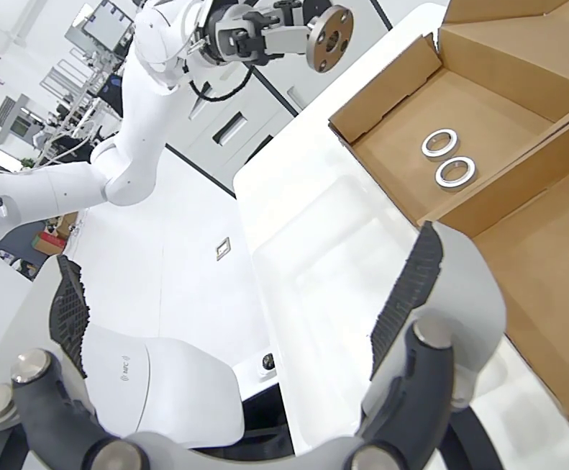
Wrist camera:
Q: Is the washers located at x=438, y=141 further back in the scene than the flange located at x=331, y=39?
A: yes
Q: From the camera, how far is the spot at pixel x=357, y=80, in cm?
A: 78.0cm
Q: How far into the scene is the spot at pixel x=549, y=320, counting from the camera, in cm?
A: 34.8cm
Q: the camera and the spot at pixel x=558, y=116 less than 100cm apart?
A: yes
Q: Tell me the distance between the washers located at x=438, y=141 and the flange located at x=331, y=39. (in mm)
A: 310mm
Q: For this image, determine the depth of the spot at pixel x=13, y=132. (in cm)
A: 481.8cm
